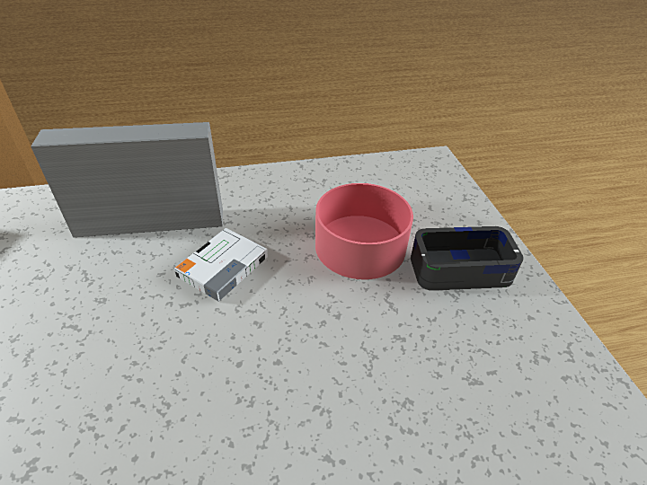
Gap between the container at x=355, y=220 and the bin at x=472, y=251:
4 millimeters
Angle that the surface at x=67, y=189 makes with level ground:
90°
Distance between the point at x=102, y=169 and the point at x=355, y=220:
225 millimeters
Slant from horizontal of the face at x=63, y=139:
1°
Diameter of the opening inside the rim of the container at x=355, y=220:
79 millimeters
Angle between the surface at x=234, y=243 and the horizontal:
0°
